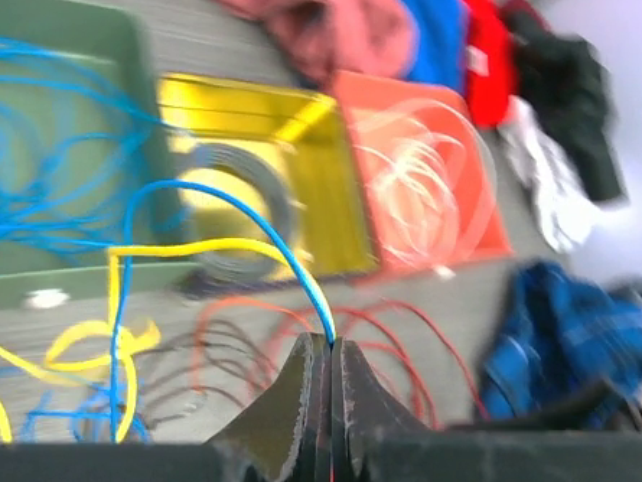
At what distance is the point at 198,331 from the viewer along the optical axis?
42.9 cm

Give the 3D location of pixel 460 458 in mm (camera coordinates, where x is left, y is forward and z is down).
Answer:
(-8, 32, 13)

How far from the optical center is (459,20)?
68.1 cm

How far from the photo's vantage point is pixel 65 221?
397 mm

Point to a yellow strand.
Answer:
(189, 246)

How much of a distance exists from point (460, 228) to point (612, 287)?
19.3 cm

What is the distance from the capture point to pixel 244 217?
48.4 cm

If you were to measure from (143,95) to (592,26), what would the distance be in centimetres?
69.2

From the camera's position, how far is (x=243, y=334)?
451mm

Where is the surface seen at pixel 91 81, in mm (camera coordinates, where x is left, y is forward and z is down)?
(175, 445, -121)

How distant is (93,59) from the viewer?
1.477ft

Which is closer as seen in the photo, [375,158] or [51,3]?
[51,3]

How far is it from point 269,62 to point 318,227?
0.568ft

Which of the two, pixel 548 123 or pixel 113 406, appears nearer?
pixel 113 406

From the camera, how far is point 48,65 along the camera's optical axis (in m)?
0.429

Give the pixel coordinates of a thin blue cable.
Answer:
(199, 188)

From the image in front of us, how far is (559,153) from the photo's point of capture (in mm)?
715

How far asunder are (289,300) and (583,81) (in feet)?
1.459

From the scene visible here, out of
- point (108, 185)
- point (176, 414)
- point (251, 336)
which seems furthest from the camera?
point (251, 336)
